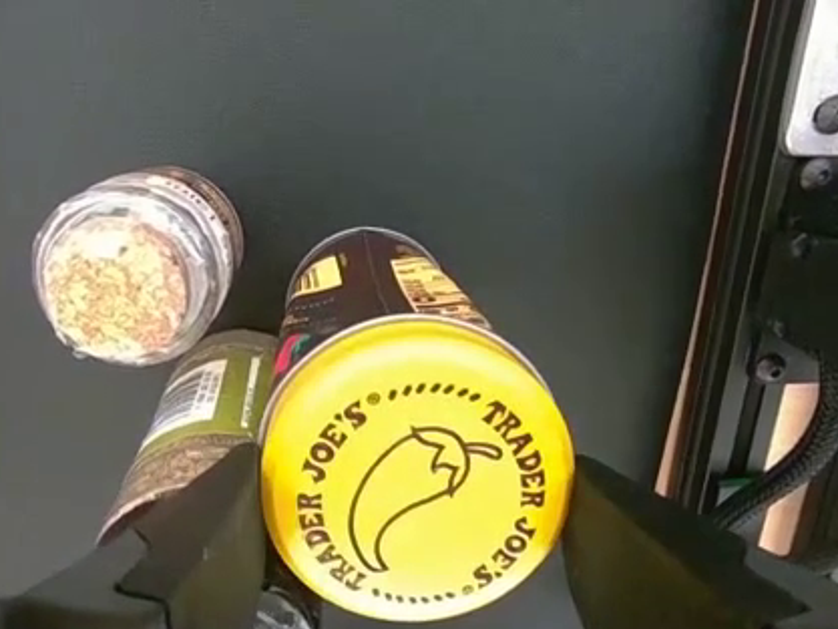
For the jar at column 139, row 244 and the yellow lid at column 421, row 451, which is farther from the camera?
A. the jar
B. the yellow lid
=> A.
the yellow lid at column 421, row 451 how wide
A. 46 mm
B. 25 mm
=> A.
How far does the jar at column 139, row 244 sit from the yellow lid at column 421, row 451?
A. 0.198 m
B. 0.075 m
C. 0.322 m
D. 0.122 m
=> B.
